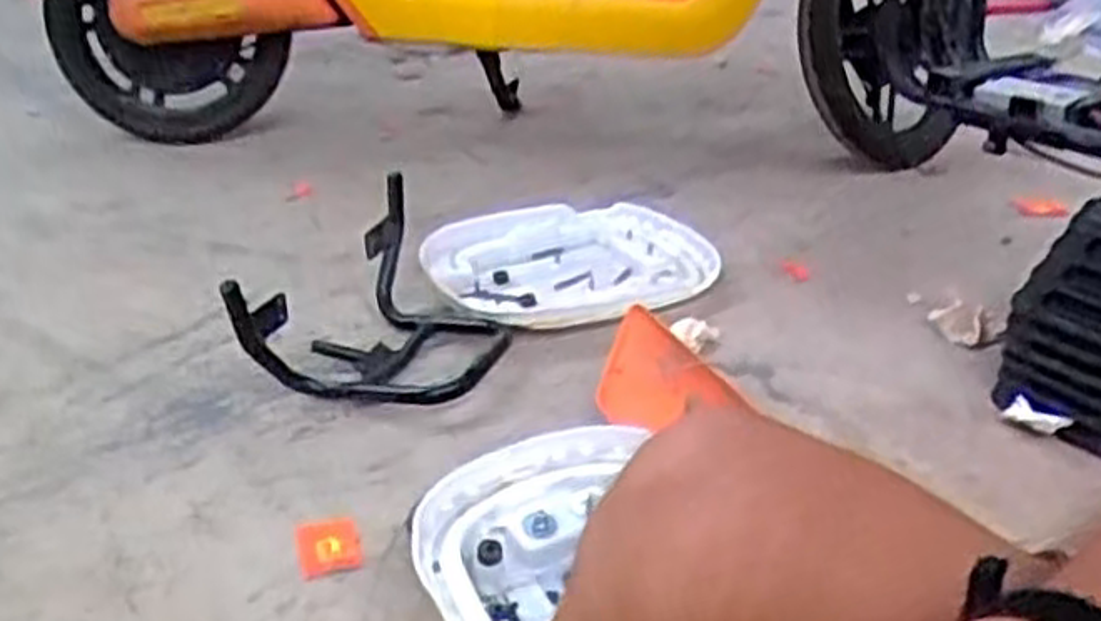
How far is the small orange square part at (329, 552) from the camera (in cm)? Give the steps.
Edges: (296, 553), (360, 541)
True size ≈ 5.7 cm
Apparent size = √((360 - 296)² + (553 - 541)²) = 65 px
Focal length ≈ 1140 px
Depth = focal length · true size / apparent size = 1140 · 5.7 / 65 = 100.0 cm
